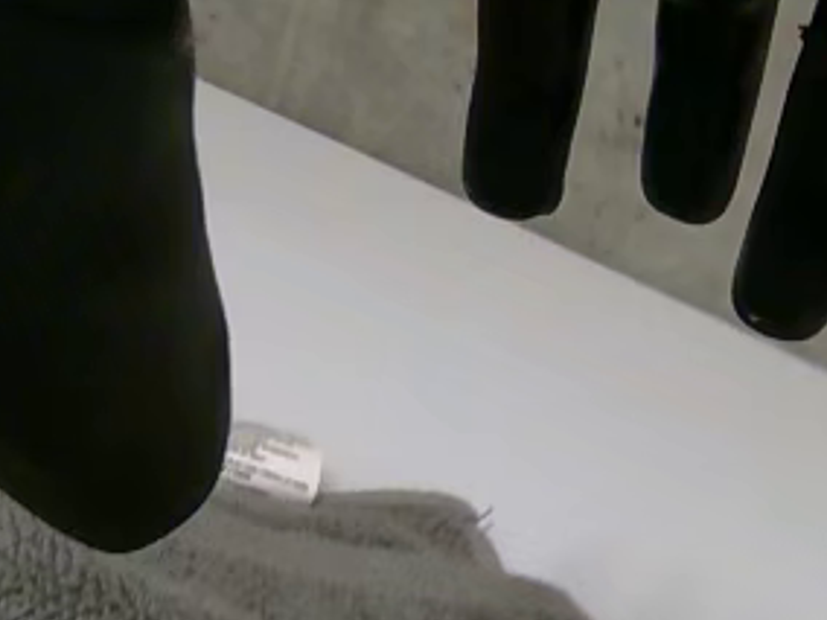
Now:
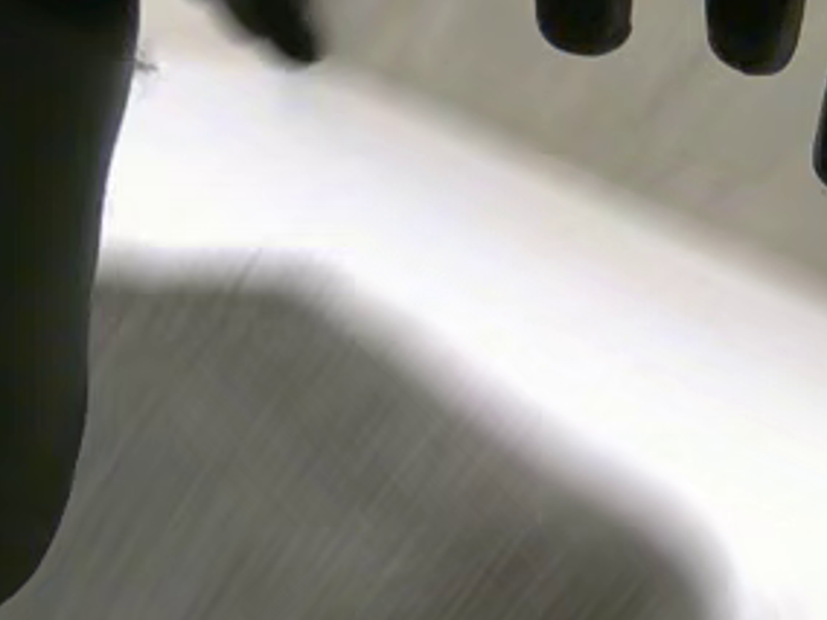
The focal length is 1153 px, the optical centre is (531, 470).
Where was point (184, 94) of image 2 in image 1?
out of view
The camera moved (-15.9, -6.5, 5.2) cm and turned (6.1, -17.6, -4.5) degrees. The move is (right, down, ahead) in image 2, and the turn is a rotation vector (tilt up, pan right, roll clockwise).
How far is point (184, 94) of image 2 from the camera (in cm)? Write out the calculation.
Match in image 1: out of view, so can't triangulate
Depth ≈ 68.1 cm
